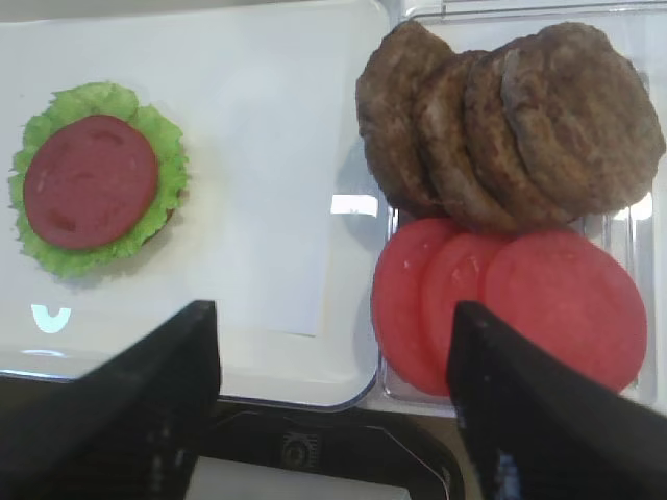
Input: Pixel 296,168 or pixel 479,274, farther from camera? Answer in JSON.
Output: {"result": "pixel 296,168"}
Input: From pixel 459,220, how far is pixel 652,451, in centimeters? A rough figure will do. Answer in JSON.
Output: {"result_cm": 17}
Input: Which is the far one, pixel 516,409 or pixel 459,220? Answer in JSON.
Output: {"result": "pixel 459,220"}
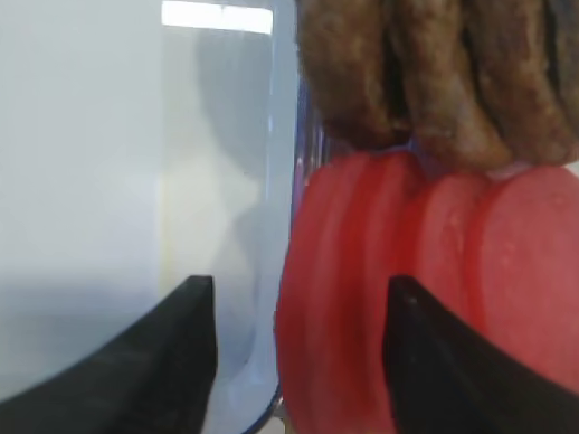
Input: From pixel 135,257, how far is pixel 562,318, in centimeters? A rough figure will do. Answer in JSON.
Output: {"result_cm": 14}
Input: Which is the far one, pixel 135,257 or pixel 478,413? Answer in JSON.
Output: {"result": "pixel 135,257"}
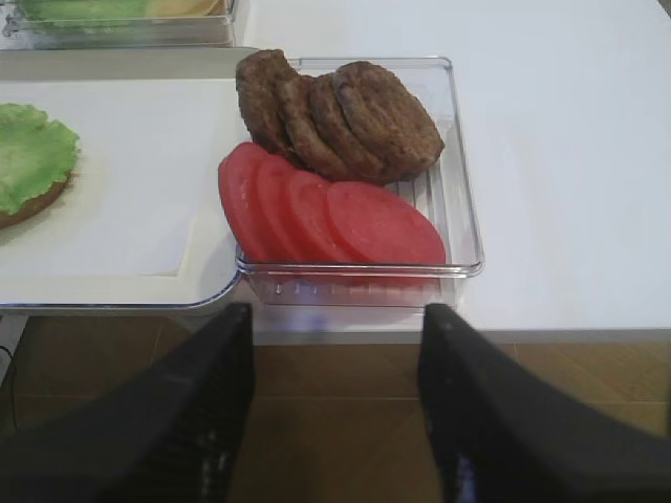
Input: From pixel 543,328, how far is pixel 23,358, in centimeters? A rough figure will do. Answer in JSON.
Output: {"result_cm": 124}
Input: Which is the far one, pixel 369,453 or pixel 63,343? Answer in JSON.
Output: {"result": "pixel 63,343"}
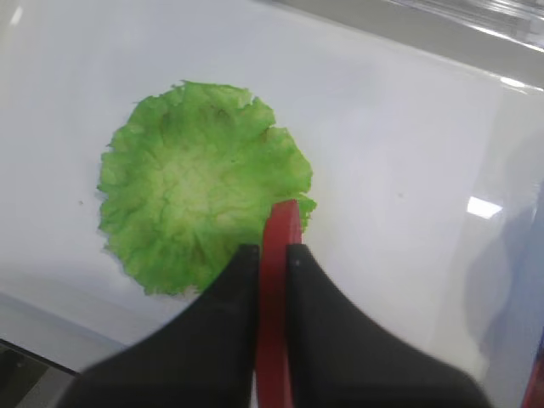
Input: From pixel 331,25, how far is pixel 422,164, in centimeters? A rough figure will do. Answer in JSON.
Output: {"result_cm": 10}
